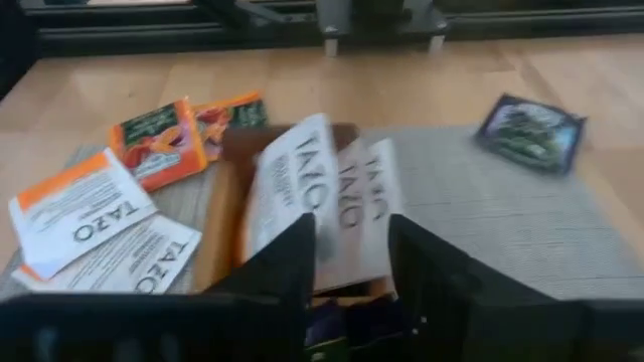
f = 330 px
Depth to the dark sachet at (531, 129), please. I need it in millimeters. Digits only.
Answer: 251
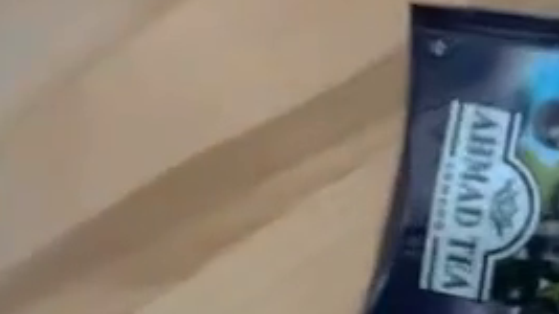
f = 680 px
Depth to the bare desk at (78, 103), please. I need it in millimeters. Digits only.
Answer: 152
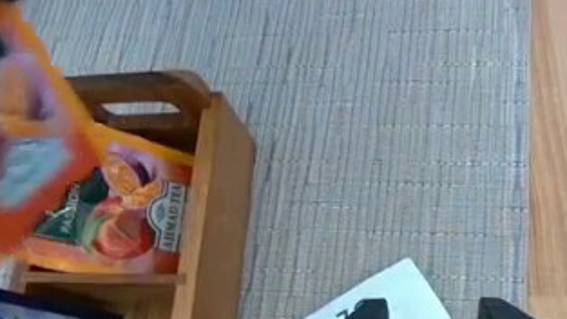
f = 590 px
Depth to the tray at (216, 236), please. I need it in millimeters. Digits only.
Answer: 247
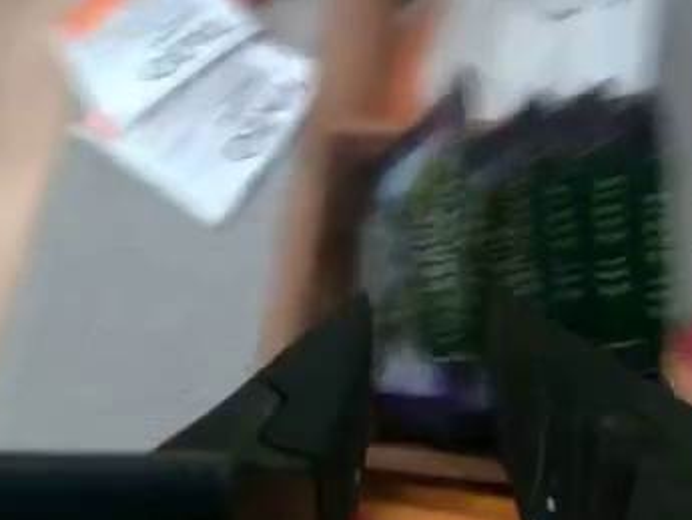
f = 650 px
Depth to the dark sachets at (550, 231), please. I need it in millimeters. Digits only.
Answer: 114
